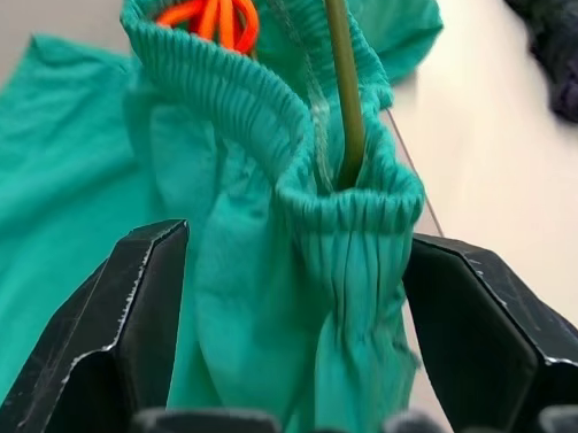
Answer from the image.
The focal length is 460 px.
1. In the actual world, the spot at <522, 376> is how far from the spot at <294, 187>?
The 3D distance between the spot at <522, 376> and the spot at <294, 187> comes to 4.9 centimetres.
2. In the actual world, the spot at <459, 222> is how far from the spot at <418, 60>?
The 3D distance between the spot at <459, 222> and the spot at <418, 60> comes to 12.7 centimetres.
3. In the actual world, the spot at <23, 196> is how far from the spot at <415, 21>?
The 3D distance between the spot at <23, 196> and the spot at <415, 21> comes to 28.0 centimetres.
4. What is the depth value of the spot at <14, 345>?
The spot at <14, 345> has a depth from the camera of 20.3 centimetres.
5. Compare the spot at <418, 60> with the spot at <522, 376>: which one is closer to the camera?
Of the spot at <522, 376> and the spot at <418, 60>, the one nearer the lens is the spot at <522, 376>.
6. Depth check: is the spot at <23, 196> in front of the spot at <294, 187> from the camera's point of view?
nope
